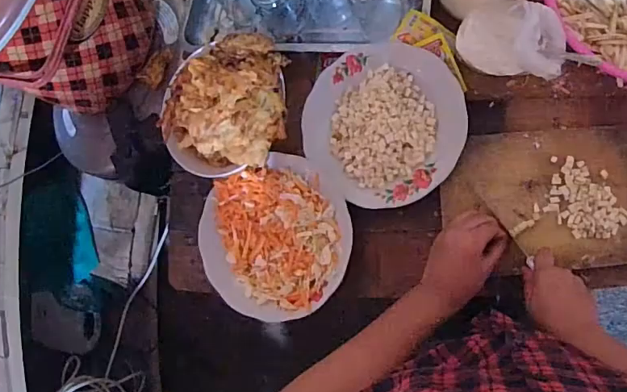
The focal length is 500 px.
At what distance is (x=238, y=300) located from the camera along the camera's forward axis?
636 millimetres

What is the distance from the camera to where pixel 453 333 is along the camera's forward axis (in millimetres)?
469

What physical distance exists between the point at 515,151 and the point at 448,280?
0.641ft

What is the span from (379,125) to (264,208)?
18.1cm

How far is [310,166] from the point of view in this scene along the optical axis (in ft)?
2.115

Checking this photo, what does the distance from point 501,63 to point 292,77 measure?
29.6cm

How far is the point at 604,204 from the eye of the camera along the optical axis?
53.0cm

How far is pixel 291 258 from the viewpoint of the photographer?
63.3cm

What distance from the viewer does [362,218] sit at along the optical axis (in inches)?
24.84

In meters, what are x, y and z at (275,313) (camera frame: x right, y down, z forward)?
(-0.053, 0.146, 0.621)

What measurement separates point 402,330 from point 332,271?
5.49 inches

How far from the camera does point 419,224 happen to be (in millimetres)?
619

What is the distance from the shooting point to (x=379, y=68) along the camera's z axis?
633 millimetres

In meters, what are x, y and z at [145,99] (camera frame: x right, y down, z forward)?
(-0.312, -0.162, 0.856)

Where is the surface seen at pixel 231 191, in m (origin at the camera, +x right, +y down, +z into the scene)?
(-0.110, -0.005, 0.660)

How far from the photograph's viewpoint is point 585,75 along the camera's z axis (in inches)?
22.53
